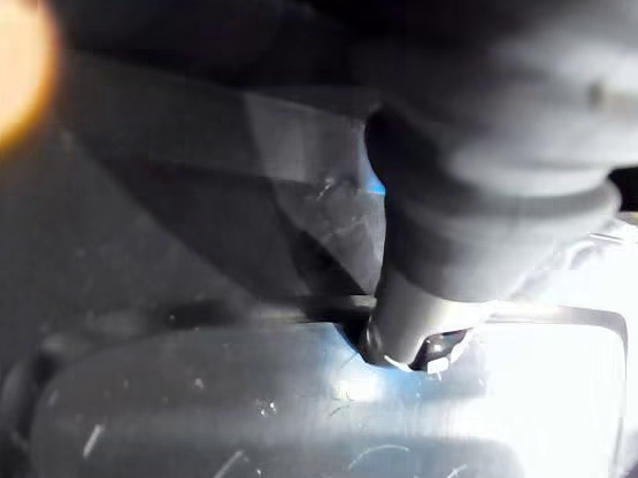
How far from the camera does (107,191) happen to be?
0.362ft

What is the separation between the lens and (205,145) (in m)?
0.118

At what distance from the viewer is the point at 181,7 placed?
4.12 inches

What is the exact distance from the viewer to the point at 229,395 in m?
0.112

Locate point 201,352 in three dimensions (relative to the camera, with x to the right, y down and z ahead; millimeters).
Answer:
(-37, 36, 111)

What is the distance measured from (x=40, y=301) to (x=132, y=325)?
0.081 feet

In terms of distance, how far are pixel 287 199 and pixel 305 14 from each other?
5.2 centimetres

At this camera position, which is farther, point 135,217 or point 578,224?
point 135,217

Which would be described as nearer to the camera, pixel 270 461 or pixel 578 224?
pixel 578 224

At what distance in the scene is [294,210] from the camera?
12.1cm

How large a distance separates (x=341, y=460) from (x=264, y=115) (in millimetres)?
121

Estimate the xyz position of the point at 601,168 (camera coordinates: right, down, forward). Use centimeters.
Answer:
(5.4, -1.4, 6.3)

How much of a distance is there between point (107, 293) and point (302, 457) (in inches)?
3.22

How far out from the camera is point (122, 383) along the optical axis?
0.105 meters

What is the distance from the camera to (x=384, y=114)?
7.6 centimetres

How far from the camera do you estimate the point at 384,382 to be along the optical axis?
0.373 ft

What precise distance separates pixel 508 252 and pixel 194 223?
3.62 inches

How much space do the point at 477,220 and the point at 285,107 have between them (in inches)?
3.24

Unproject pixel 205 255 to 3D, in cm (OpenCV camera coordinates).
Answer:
(-3.7, 0.6, 11.4)

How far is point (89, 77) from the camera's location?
0.111 meters

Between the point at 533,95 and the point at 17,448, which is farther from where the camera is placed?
the point at 17,448
